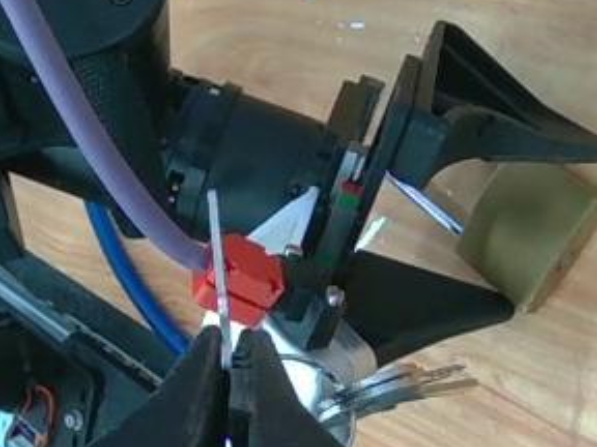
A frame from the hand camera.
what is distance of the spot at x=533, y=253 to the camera 370 mm
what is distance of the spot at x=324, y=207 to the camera 289 mm
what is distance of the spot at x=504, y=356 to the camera 394 mm
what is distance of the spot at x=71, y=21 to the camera 233 mm
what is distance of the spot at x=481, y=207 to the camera 387 mm
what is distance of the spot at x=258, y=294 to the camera 240 mm
